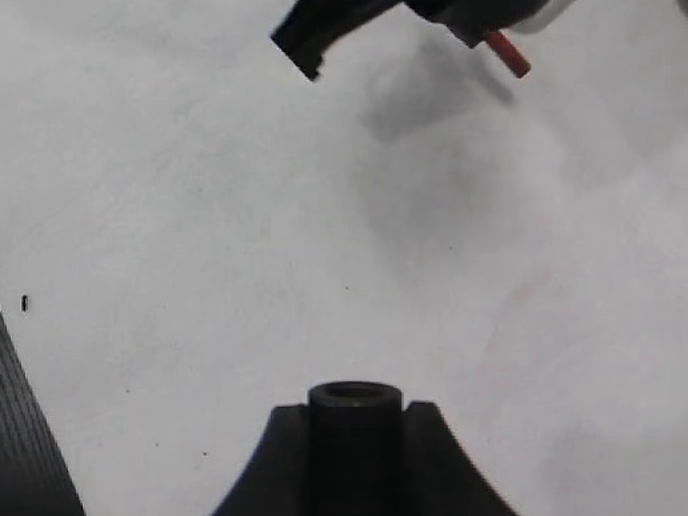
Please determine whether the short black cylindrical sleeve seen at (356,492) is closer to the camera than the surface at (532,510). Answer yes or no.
Yes
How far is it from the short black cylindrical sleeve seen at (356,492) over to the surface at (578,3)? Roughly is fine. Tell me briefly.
Somewhere around 31 cm.
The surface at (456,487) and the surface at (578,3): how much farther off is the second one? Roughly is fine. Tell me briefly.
26 cm more distance.
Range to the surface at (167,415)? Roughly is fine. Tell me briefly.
Approximately 32 cm.
